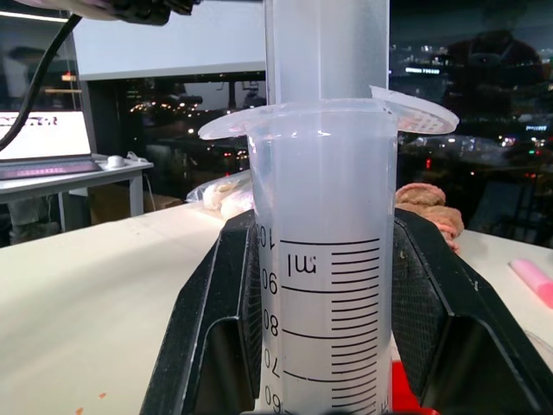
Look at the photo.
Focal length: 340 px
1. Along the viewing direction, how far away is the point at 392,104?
0.073 metres
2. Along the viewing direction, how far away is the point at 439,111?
0.078 metres
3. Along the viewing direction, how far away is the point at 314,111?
0.070 metres
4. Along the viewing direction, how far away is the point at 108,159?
1.169 metres
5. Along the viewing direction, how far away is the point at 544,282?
0.422 metres
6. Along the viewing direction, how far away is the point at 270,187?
0.075 metres
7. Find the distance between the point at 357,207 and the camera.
0.070 metres
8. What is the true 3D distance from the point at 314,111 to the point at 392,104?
0.017 metres
